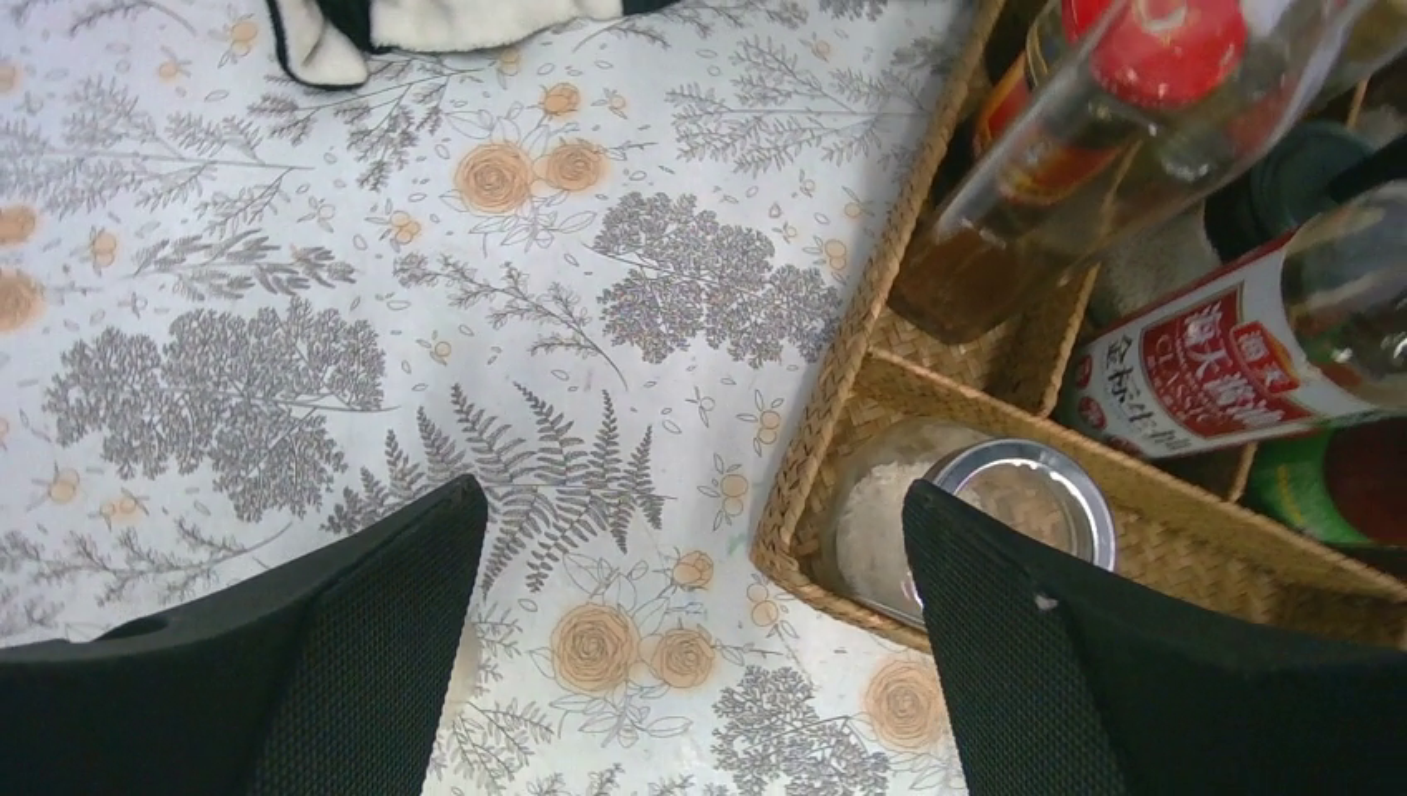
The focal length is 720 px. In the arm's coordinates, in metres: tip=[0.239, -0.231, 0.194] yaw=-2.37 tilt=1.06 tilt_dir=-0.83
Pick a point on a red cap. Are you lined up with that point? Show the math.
Red cap: pixel (1165, 57)
Spot straight below the gripper: (678, 519)
Offset right in the picture ≈ 0.124 m
Offset up in the picture ≈ 0.116 m
Picture right, in the arm's axes = (cos(yaw), sin(yaw)) = (cos(-2.37), sin(-2.37)) = (-0.717, -0.697)
Picture up, in the arm's axes = (-sin(yaw), cos(yaw)) = (0.697, -0.717)
Move = offset right × picture right + offset up × picture up = 0.124 × (-0.717, -0.697) + 0.116 × (0.697, -0.717) = (-0.008, -0.170) m
New position = tip + move = (0.239, -0.231) + (-0.008, -0.170) = (0.231, -0.401) m
Length of the move = √((-0.008)² + (-0.170)²) = 0.170 m
Lined up (within 0.02 m)? 0.170 ≥ 0.02, so no
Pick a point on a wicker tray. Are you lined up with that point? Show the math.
Wicker tray: pixel (1203, 551)
Spot straight below the gripper: (678, 519)
Offset right in the picture ≈ 0.259 m
Offset up in the picture ≈ -0.015 m
Picture right, in the arm's axes = (cos(yaw), sin(yaw)) = (cos(-2.37), sin(-2.37)) = (-0.717, -0.697)
Picture up, in the arm's axes = (-sin(yaw), cos(yaw)) = (0.697, -0.717)
Move = offset right × picture right + offset up × picture up = 0.259 × (-0.717, -0.697) + (-0.015) × (0.697, -0.717) = (-0.196, -0.170) m
New position = tip + move = (0.239, -0.231) + (-0.196, -0.170) = (0.043, -0.401) m
Length of the move = √((-0.196)² + (-0.170)²) = 0.259 m
Lined up (within 0.02 m)? 0.259 ≥ 0.02, so no
